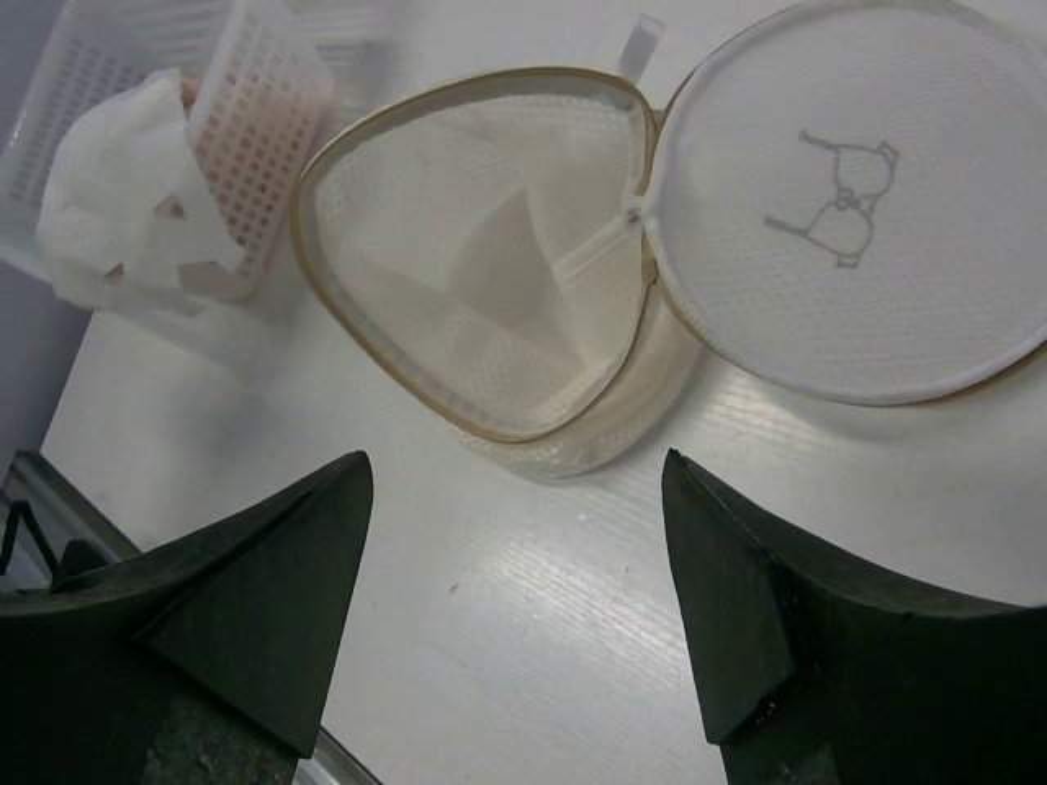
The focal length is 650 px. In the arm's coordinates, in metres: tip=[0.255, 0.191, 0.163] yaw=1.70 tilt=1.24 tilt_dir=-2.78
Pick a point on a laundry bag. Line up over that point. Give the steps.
Laundry bag: pixel (633, 228)
Where the gripper would land: (725, 521)
Offset right in the image ≈ -0.008 m
Offset up in the image ≈ 0.112 m
Image right, in the arm's axes = (cos(yaw), sin(yaw)) = (cos(1.70), sin(1.70)) = (-0.129, 0.992)
Image up, in the arm's axes = (-sin(yaw), cos(yaw)) = (-0.992, -0.129)
Move = offset right * image right + offset up * image up = -0.008 * (-0.129, 0.992) + 0.112 * (-0.992, -0.129) = (-0.110, -0.022) m
New position = tip + move = (0.255, 0.191) + (-0.110, -0.022) = (0.145, 0.169) m
Distance to move = sqrt((-0.110)^2 + (-0.022)^2) = 0.112 m
Lined up to begin with (within 0.02 m)? 0.112 >= 0.02, so no
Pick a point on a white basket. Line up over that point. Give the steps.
White basket: pixel (267, 89)
Where the gripper would land: (725, 521)
Offset right in the image ≈ -0.268 m
Offset up in the image ≈ 0.298 m
Image right, in the arm's axes = (cos(yaw), sin(yaw)) = (cos(1.70), sin(1.70)) = (-0.129, 0.992)
Image up, in the arm's axes = (-sin(yaw), cos(yaw)) = (-0.992, -0.129)
Move = offset right * image right + offset up * image up = -0.268 * (-0.129, 0.992) + 0.298 * (-0.992, -0.129) = (-0.261, -0.304) m
New position = tip + move = (0.255, 0.191) + (-0.261, -0.304) = (-0.006, -0.113) m
Distance to move = sqrt((-0.261)^2 + (-0.304)^2) = 0.401 m
Lined up to begin with (within 0.02 m)? 0.401 >= 0.02, so no
